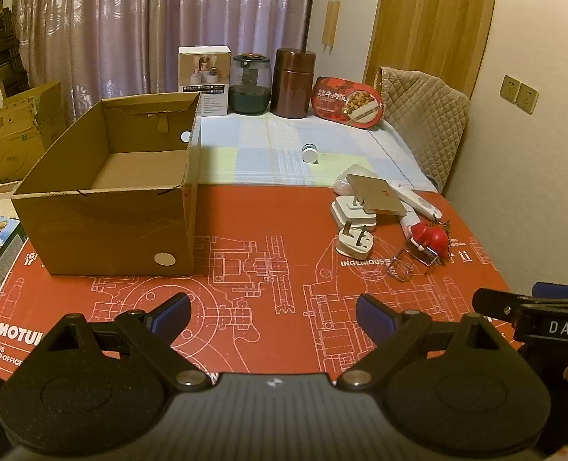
Prompt: Which one is closer to the lens, the cardboard box at (103, 229) or the red mat at (266, 222), in this image?
Response: The cardboard box

Prompt: Which one is closer to the lens, the point at (278, 208) or the point at (79, 79), in this image?
Response: The point at (278, 208)

Prompt: Which one is closer to the lens, the point at (121, 235) or the point at (369, 198), in this image?
Response: The point at (121, 235)

Prompt: Which one is closer to the lens, the point at (329, 75) or the point at (188, 345), in this image?
Response: The point at (188, 345)

Prompt: How far away from the viewer does the point at (93, 141) sit? Roughly is fine.
Response: Roughly 17 in

Prompt: Any idea how far the red mat at (266, 222) is from the cardboard box at (103, 229)? Roughly is fine.
Response: Roughly 9 in

